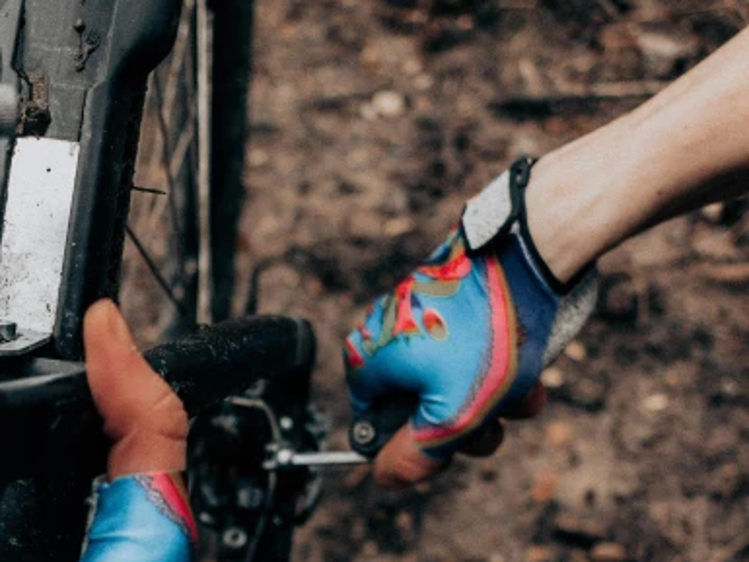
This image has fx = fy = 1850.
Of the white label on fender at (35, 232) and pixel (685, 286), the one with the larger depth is pixel (685, 286).
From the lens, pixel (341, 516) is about 38.8 inches away.
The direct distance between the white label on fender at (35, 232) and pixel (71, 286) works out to 0.9 inches.
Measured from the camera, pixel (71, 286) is 23.4 inches away.
